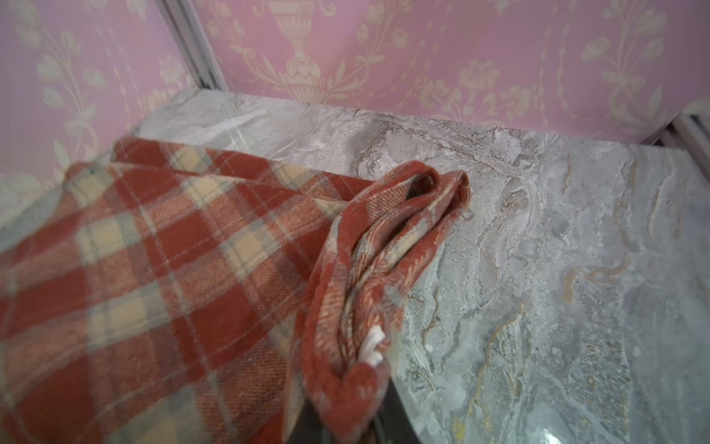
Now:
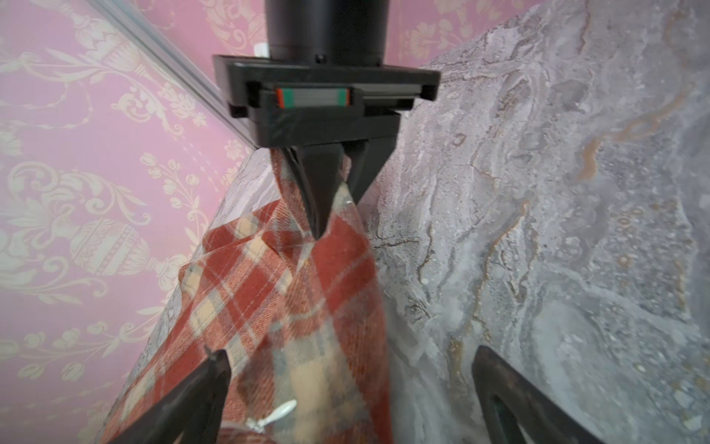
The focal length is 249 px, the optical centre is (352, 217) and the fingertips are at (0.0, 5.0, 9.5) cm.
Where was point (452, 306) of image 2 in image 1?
[456, 383]
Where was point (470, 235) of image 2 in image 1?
[475, 315]
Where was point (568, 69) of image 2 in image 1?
[555, 201]
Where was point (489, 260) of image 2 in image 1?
[491, 346]
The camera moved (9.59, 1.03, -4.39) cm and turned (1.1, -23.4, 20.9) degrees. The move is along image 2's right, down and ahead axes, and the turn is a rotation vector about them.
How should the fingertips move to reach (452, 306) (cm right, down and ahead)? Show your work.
Same point in image 1: (456, 383)
Lens distortion: small
Corrected for the turn = (456, 383) rotated by (-1.1, 23.4, -20.9) degrees = (701, 368)
Shift in x = 701 - 452 = 249 px
Pixels from centre = 701 - 352 = 349 px
Depth = (focal length * move right - pixels from centre * move ahead) / shift = (249 * 9.59 - 349 * (-4.39)) / 249 = (2387.91 - (-1532.11)) / 249 = 3920.02 / 249 = 15.7 cm
Right of the camera: about 6.3 cm
Down from the camera: about 5.2 cm
Offset = (right, down, depth) - fingertips = (6.3, 5.2, 15.7) - (0.0, 5.0, 9.5) = (6.3, 0.2, 6.2) cm
Between the fingers? no
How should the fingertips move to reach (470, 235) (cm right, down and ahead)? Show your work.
Same point in image 1: (475, 315)
Lens distortion: small
Corrected for the turn = (475, 315) rotated by (-1.1, 23.4, -20.9) degrees = (693, 267)
Shift in x = 693 - 470 = 223 px
Pixels from centre = 693 - 352 = 341 px
Depth = (focal length * move right - pixels from centre * move ahead) / shift = (249 * 9.59 - 341 * (-4.39)) / 223 = (2387.91 - (-1496.99)) / 223 = 3884.9 / 223 = 17.4 cm
Right of the camera: about 8.3 cm
Down from the camera: about 1.1 cm
Offset = (right, down, depth) - fingertips = (8.3, 1.1, 17.4) - (0.0, 5.0, 9.5) = (8.3, -3.9, 7.9) cm
Between the fingers? no
